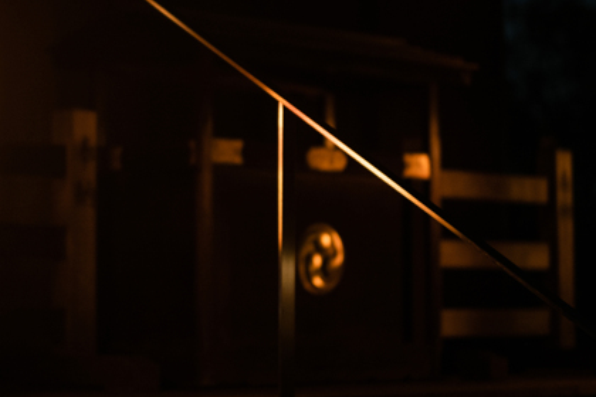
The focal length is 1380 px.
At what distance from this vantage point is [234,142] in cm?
721

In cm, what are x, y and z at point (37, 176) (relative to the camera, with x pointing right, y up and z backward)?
(-126, 11, -661)

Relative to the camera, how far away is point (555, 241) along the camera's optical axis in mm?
9008

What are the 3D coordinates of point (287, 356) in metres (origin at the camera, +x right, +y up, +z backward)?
(-0.03, -0.45, -3.94)

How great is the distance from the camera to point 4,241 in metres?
6.62

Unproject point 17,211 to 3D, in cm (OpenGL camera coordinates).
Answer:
(-131, -6, -639)

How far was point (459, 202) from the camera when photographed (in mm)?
11215

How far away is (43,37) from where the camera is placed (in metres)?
8.11

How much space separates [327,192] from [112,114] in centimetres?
202

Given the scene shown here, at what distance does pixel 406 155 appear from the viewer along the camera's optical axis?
7.77 meters

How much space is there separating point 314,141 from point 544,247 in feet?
6.41

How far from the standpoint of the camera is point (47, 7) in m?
8.14

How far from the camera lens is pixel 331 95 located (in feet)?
27.7

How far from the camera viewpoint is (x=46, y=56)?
8.11 meters

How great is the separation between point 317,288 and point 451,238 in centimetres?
144
